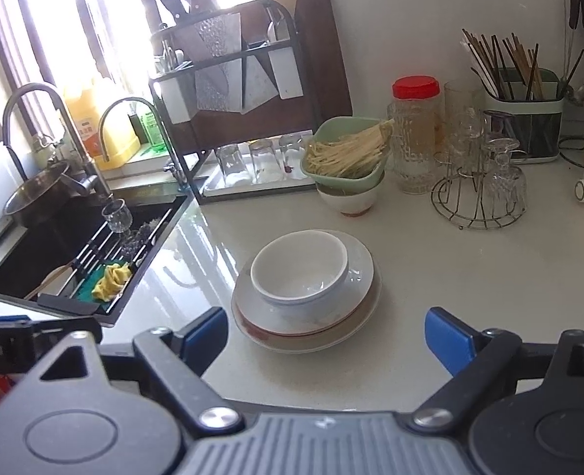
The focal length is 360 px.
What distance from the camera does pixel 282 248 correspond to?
1.589ft

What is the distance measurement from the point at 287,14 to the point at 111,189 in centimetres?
76.2

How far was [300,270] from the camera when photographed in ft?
1.608

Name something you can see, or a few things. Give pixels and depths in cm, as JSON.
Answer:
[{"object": "bowls", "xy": [299, 273], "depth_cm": 49.0}]

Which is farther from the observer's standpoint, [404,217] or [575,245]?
[404,217]

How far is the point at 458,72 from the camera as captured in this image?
0.625 m

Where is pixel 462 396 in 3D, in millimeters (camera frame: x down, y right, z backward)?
(31, 32, -59)

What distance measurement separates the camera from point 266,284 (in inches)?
17.92

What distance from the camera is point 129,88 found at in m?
0.989

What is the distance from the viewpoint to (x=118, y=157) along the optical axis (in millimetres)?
982

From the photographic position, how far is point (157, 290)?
59.8 cm

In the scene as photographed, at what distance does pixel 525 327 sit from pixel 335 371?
239 mm

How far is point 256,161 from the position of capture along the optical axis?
77.4 cm

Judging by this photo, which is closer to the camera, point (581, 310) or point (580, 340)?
point (580, 340)

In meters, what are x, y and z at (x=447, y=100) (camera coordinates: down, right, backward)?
(-0.252, 0.284, -0.592)

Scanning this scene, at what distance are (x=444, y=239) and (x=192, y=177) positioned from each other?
20.16 inches

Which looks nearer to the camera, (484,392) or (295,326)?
(484,392)

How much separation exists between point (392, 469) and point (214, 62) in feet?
2.108
